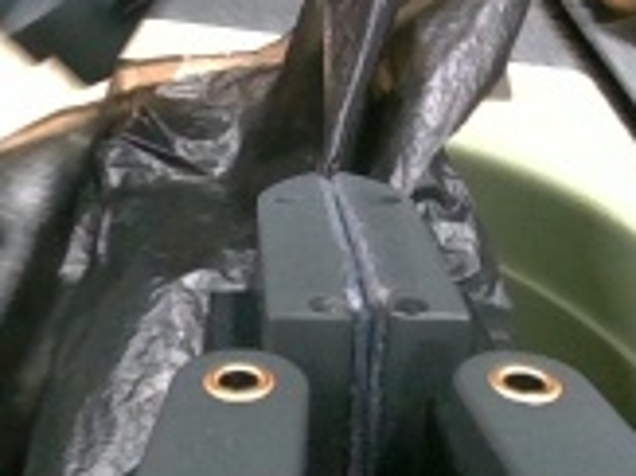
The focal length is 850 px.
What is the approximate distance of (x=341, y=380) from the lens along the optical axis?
0.082 meters

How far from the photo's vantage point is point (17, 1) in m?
0.166

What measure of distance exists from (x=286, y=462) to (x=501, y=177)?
156 millimetres

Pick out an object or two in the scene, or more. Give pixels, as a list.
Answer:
- bag (111, 267)

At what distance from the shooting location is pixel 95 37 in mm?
170

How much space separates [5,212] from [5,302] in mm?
18

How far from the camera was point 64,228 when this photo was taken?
0.167 meters

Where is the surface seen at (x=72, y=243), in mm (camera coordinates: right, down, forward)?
(-50, 1, 168)

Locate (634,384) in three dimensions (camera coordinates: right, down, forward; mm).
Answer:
(73, 34, 205)

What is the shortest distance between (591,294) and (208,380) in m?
0.156

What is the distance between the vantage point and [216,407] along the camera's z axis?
2.65 inches

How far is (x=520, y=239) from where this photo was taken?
0.214m

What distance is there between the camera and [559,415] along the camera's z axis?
7.1cm

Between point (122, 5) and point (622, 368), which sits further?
point (622, 368)

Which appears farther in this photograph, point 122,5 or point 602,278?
point 602,278

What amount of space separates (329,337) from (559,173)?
0.450ft

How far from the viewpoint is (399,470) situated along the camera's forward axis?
0.085 metres
